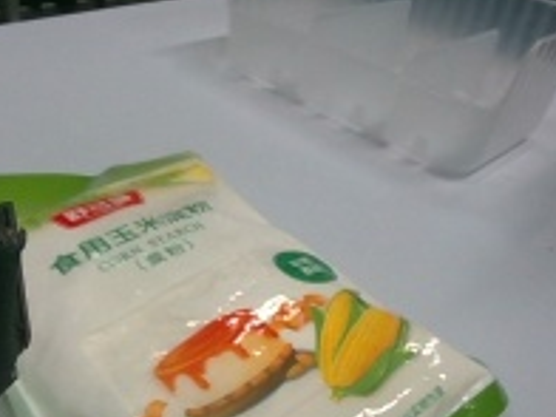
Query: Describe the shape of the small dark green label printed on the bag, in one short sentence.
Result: The label is a rounded oval, a bit like a leaf.
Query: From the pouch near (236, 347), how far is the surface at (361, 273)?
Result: 109 mm
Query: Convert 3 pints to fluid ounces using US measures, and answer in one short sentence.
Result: Three US pints equal 48 US fluid ounces.
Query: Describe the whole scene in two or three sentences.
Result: A white and green bag of corn starch lies on a pale surface, with corn and a brown and orange food illustration printed on its front. Behind it, towards the upper right, is a translucent plastic container, which looks blurry. A dark object pokes in at the left edge, probably part of the gripper.
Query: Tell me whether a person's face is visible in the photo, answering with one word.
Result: No
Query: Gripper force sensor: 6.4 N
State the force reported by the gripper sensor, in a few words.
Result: 6.4 N
